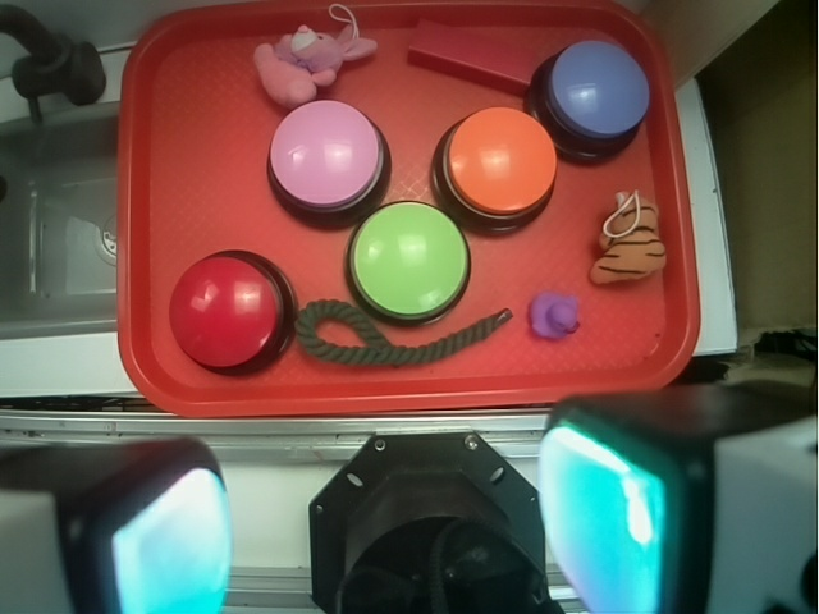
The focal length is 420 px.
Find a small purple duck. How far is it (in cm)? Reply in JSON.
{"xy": [557, 316], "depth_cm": 28.8}
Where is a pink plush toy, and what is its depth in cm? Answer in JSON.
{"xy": [297, 67], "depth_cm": 27.8}
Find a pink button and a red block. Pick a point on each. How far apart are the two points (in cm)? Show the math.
Pink button: at (326, 156), depth ≈ 26.7 cm
Red block: at (472, 60), depth ≈ 29.1 cm
Offset across the image ≈ 12.7 cm
Depth offset = 29.1 - 26.7 = 2.4 cm
Total distance = sqrt(offset across the image^2 + depth offset^2) = sqrt(12.7^2 + 2.4^2) = 12.9 cm
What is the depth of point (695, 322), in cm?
29.1
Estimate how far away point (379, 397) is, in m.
0.284
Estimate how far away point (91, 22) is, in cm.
28.6
